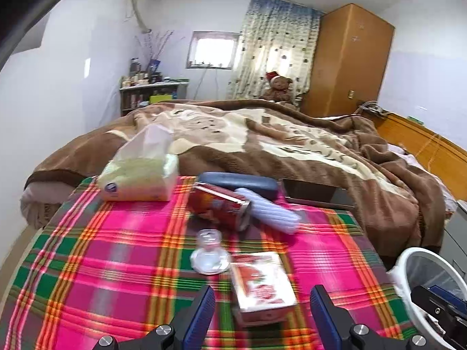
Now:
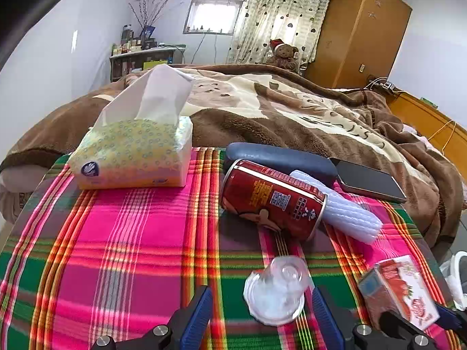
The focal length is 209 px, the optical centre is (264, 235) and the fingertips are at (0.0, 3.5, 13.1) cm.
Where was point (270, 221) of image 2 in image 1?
[214, 218]
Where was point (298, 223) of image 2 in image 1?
[228, 217]
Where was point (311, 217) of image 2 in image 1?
[234, 213]
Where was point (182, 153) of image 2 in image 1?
[168, 180]
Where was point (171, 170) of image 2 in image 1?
[161, 190]
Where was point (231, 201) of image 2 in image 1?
[192, 207]
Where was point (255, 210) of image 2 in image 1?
[204, 210]
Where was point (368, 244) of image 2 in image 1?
[290, 234]
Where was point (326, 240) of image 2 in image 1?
[258, 232]
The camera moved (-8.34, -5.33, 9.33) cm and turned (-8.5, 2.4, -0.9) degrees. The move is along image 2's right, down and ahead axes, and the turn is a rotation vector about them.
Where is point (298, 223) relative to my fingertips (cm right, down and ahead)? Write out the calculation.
Match in image 1: (228, 217)
Lens distortion: small
Without the rotation = (228, 217) rotated by (8.5, -2.4, 0.9) degrees = (218, 184)
Parallax in x = 218 − 298 = -80 px
Pixels from centre = 218 − 264 = -46 px
Depth = (focal length × move right − pixels from centre × move ahead) ÷ parallax = (209 × (-8.34) − (-46) × 9.33) ÷ (-80) = (-1743.06 − (-429.18)) ÷ (-80) = -1313.88 ÷ (-80) = 16.4 cm
Right of the camera = (x − centre x) × depth ÷ focal length = (298 − 264) × 16.4 ÷ 209 = 2.7 cm
Down from the camera = (y − centre y) × depth ÷ focal length = (223 − 235) × 16.4 ÷ 209 = -0.9 cm
From the fingertips = (right, down, depth) − fingertips = (2.7, -0.9, 16.4) − (0.0, 3.5, 13.1) = (2.7, -4.4, 3.3) cm
If I closed now, would that point be between the fingertips? no
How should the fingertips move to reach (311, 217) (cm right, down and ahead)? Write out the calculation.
Match in image 1: (234, 213)
Lens distortion: small
Without the rotation = (234, 213) rotated by (8.5, -2.4, 0.9) degrees = (225, 180)
Parallax in x = 225 − 311 = -86 px
Pixels from centre = 225 − 264 = -39 px
Depth = (focal length × move right − pixels from centre × move ahead) ÷ parallax = (209 × (-8.34) − (-39) × 9.33) ÷ (-86) = (-1743.06 − (-363.87)) ÷ (-86) = -1379.19 ÷ (-86) = 16.0 cm
Right of the camera = (x − centre x) × depth ÷ focal length = (311 − 264) × 16.0 ÷ 209 = 3.6 cm
Down from the camera = (y − centre y) × depth ÷ focal length = (217 − 235) × 16.0 ÷ 209 = -1.4 cm
From the fingertips = (right, down, depth) − fingertips = (3.6, -1.4, 16.0) − (0.0, 3.5, 13.1) = (3.6, -4.9, 2.9) cm
If I closed now, would that point be between the fingertips? no
